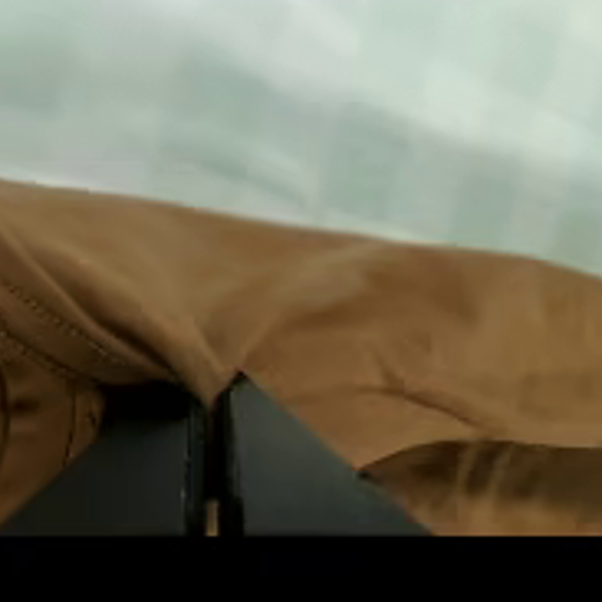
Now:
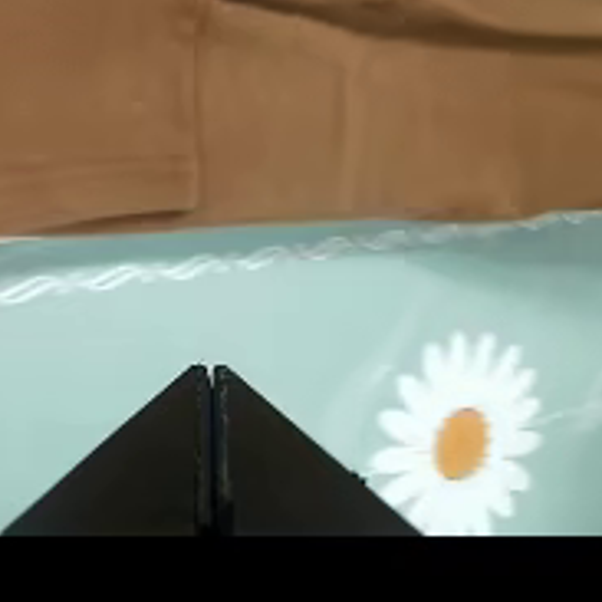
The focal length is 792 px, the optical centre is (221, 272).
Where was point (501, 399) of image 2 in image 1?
out of view
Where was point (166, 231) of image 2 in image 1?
out of view
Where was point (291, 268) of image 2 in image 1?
out of view
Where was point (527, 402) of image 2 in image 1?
out of view
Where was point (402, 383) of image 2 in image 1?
out of view
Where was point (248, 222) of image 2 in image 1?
out of view
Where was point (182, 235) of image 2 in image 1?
out of view
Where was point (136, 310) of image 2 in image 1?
out of view
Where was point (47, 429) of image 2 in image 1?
out of view
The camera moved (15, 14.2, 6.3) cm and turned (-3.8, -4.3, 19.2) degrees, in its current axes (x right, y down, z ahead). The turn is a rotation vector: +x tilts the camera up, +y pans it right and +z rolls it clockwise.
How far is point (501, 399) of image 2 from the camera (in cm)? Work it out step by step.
Same point in image 1: out of view, so can't triangulate
Depth ≈ 43.5 cm
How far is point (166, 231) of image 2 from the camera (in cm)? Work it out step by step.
Same point in image 1: out of view, so can't triangulate
Depth ≈ 33.0 cm
